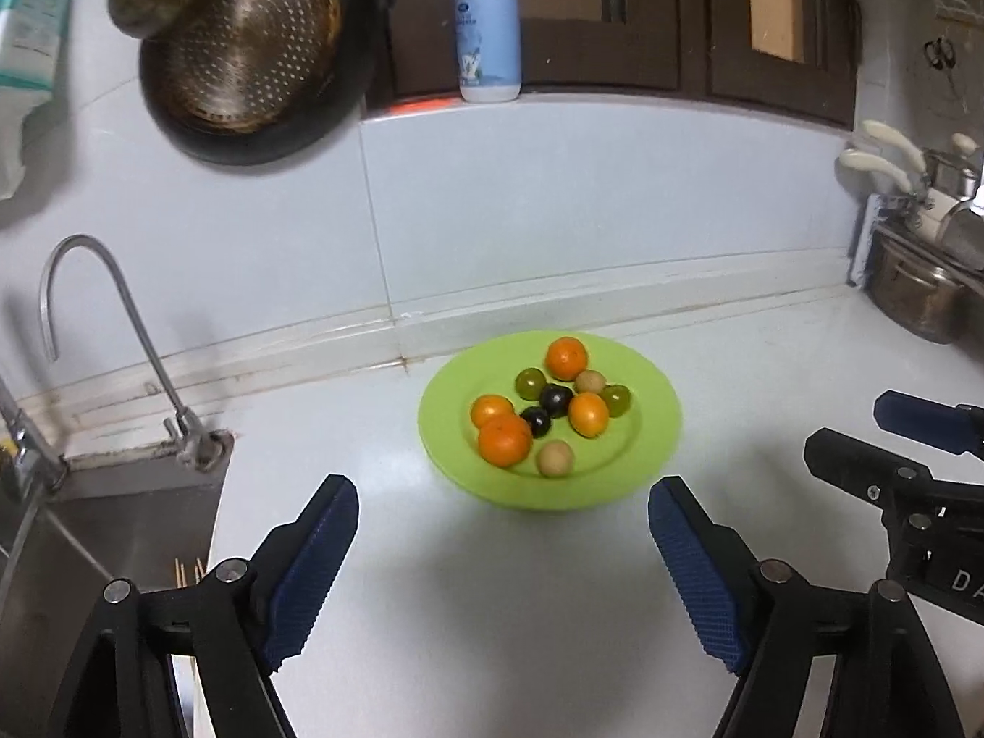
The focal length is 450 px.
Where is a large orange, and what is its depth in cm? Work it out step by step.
Location: (506, 439)
Endpoints: (478, 441), (531, 441)
Size in pixels = 531 - 478 = 53 px
Real size ~ 3.9 cm
Depth = focal length * real size / size in pixels = 450 * 3.9 / 53 = 33.1 cm
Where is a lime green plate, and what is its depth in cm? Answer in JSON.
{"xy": [618, 461], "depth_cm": 31.8}
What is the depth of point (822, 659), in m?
0.18
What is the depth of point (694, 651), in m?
0.20
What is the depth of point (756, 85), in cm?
43.7
